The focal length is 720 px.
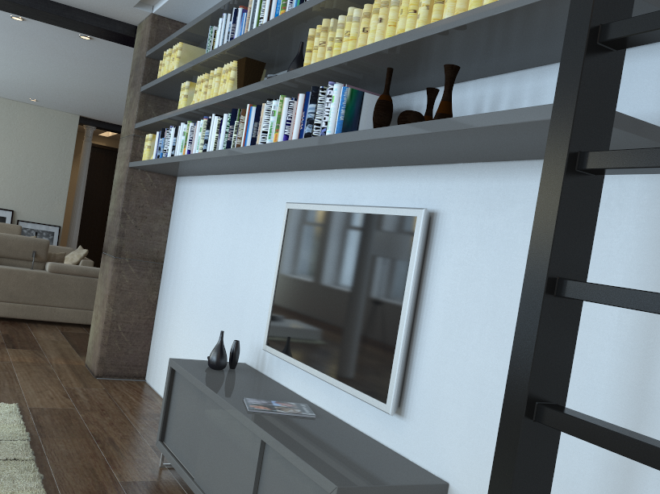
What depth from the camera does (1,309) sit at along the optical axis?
7.90 m

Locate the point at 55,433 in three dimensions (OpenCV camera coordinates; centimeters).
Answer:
(-164, 111, 431)

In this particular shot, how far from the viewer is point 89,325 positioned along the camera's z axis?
8.55m

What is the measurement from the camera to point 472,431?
7.86 feet

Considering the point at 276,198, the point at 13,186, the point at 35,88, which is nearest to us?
the point at 276,198

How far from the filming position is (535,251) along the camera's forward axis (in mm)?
1518

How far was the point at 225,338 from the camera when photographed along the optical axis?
4.56m

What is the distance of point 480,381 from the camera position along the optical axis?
2398 mm

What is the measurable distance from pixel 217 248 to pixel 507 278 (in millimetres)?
2920

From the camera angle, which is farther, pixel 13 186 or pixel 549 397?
pixel 13 186

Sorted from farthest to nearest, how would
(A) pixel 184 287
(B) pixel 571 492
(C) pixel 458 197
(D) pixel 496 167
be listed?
(A) pixel 184 287 → (C) pixel 458 197 → (D) pixel 496 167 → (B) pixel 571 492

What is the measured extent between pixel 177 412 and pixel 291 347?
0.80 m

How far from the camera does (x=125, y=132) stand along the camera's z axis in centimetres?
616

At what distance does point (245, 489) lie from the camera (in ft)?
9.52

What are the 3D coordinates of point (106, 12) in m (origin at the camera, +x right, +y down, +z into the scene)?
(-1.86, -1.95, 6.12)

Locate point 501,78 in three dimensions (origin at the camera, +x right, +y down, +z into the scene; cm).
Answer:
(61, -60, 254)

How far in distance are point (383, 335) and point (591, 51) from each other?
1.60m

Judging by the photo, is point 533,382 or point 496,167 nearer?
point 533,382

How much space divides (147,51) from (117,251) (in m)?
1.62

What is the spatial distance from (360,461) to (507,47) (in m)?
1.51

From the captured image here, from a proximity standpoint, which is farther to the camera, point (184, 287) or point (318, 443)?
point (184, 287)

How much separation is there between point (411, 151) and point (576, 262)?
1.18 meters

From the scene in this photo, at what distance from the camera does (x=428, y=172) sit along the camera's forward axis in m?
2.85
